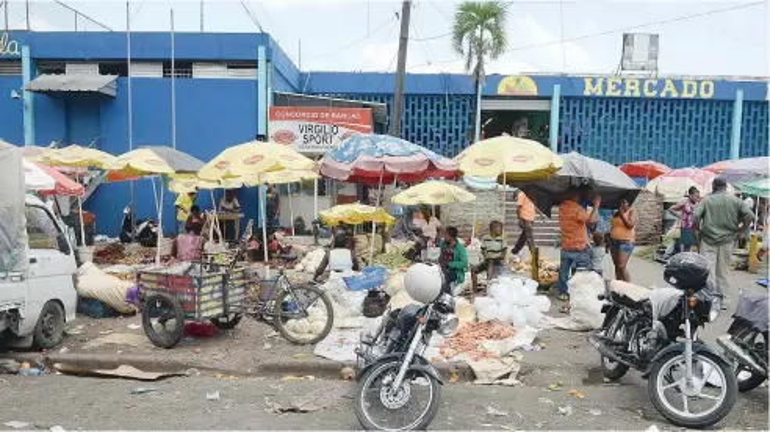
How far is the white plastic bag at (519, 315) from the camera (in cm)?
801.6
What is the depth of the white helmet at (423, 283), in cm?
491.0
